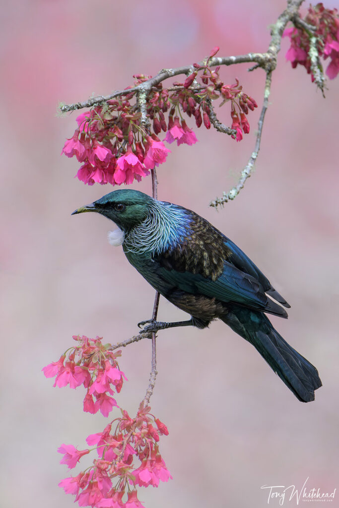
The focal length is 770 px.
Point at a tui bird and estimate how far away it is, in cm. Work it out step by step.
Location: (204, 278)
Edges: (106, 195), (320, 382)
Span in the image = √((320 - 106)² + (382 - 195)²) = 284 px
True span ≈ 28.6 cm
Depth = focal length × true span / span in the image = 770 × 28.6 / 284 = 77.5 cm
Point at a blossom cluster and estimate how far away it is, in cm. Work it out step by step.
Location: (144, 149)
Edges: (67, 155), (241, 87)
Span in the image = √((241 - 67)² + (155 - 87)²) = 187 px
True span ≈ 16.5 cm
Depth = focal length × true span / span in the image = 770 × 16.5 / 187 = 67.9 cm
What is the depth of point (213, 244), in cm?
77.3
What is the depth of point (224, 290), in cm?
77.6
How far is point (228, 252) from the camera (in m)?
0.793
